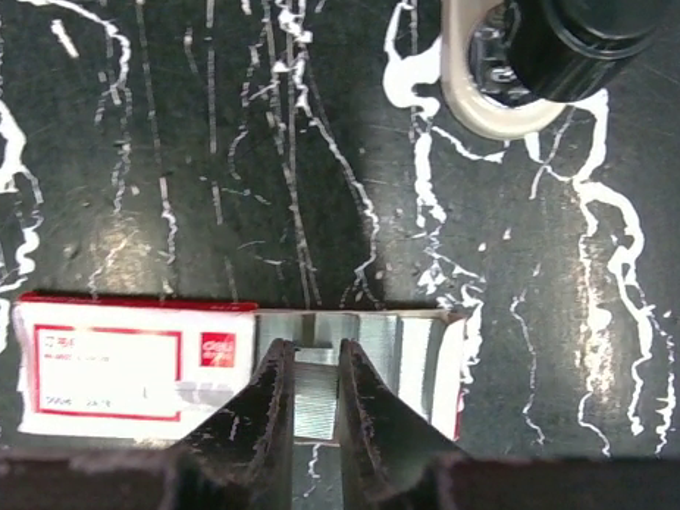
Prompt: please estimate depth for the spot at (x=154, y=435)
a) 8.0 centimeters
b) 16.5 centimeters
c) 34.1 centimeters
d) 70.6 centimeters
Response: b

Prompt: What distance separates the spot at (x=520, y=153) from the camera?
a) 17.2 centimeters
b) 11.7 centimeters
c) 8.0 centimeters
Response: a

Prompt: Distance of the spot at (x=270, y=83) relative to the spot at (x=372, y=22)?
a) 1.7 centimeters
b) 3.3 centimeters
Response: b

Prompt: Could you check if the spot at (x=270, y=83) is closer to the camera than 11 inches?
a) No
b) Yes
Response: b

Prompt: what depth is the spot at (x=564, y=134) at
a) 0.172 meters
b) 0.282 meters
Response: a

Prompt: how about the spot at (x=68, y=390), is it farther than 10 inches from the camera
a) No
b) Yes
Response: a

